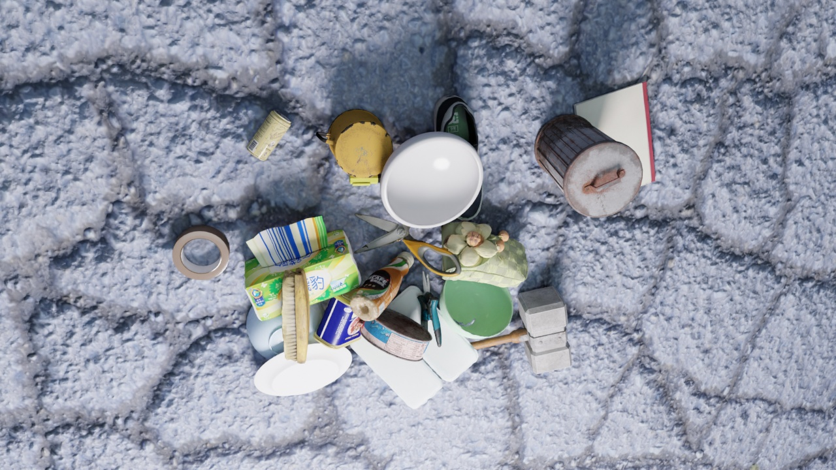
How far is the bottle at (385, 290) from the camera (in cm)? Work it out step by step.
Edges: (354, 314), (412, 256)
Real size ≈ 15.0 cm
Size in the image = √((412 − 354)² + (314 − 256)²) = 82 px
Focal length ≈ 600 px
Distance = focal length × real size ÷ size in the image = 600 × 15.0 ÷ 82 = 109.8 cm
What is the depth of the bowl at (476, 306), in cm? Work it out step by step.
Edges: (439, 307), (513, 307)
Real size ≈ 14.5 cm
Size in the image = 513 − 439 = 74 px
Distance = focal length × real size ÷ size in the image = 600 × 14.5 ÷ 74 = 117.6 cm
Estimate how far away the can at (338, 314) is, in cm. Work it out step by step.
Edges: (357, 288), (332, 347)
Real size ≈ 12.2 cm
Size in the image = √((357 − 332)² + (347 − 288)²) = 64 px
Distance = focal length × real size ÷ size in the image = 600 × 12.2 ÷ 64 = 114.4 cm
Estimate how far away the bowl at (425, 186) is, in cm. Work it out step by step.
Edges: (380, 180), (483, 180)
Real size ≈ 17.2 cm
Size in the image = 483 − 380 = 103 px
Distance = focal length × real size ÷ size in the image = 600 × 17.2 ÷ 103 = 100.2 cm
